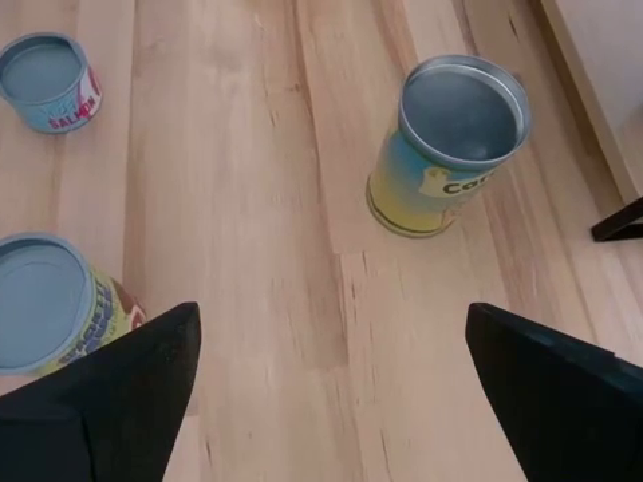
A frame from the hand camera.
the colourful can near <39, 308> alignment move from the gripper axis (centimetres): 13.0 to the left; 4.0 down
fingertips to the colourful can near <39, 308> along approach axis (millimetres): 77
